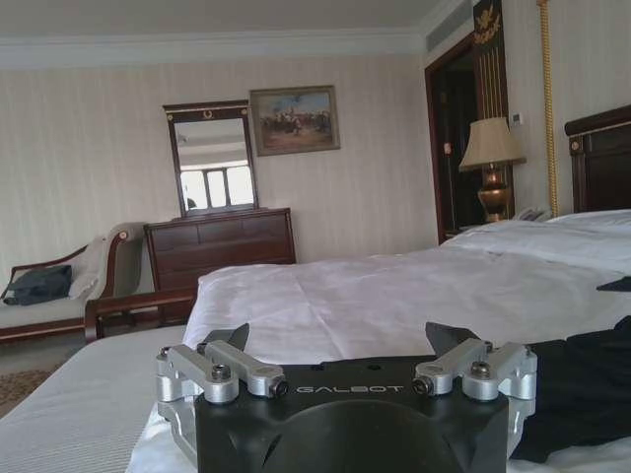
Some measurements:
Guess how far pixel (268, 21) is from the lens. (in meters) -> 3.319
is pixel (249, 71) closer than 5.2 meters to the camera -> Yep.
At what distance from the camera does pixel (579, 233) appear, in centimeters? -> 130.2
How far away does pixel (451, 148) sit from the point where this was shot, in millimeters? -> 3827
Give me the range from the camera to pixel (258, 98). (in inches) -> 141.3
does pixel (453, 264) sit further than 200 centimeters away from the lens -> Nope.
